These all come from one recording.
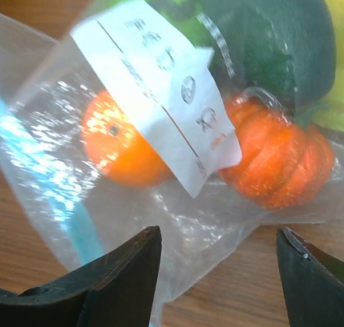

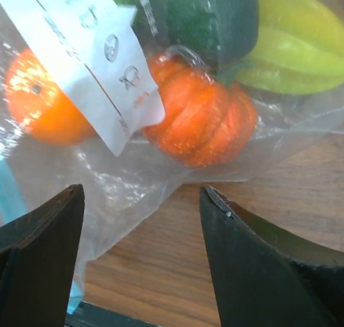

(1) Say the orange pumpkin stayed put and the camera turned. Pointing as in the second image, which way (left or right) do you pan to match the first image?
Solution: left
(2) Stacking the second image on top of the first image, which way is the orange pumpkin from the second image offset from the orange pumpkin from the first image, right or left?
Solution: left
